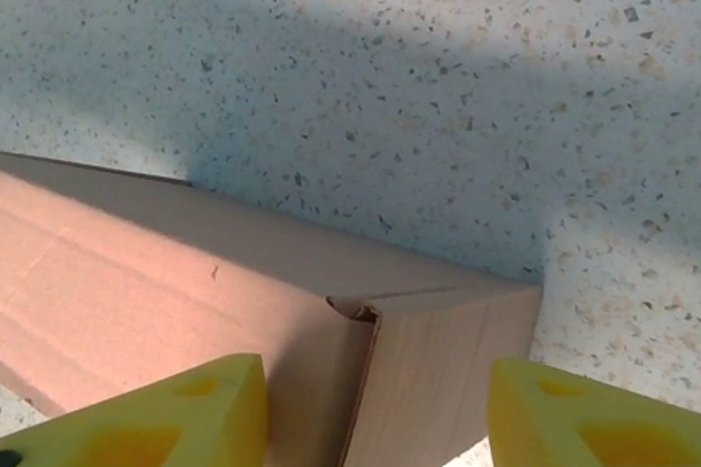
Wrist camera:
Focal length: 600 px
What left-right shift would put the TCP in line with the cardboard seen at (88, 281)? (in millimetres) -> Left 58 mm
how far ahead of the gripper tips is the cardboard seen at (88, 281) along its axis
(in millimetres) -> Roughly 29 mm
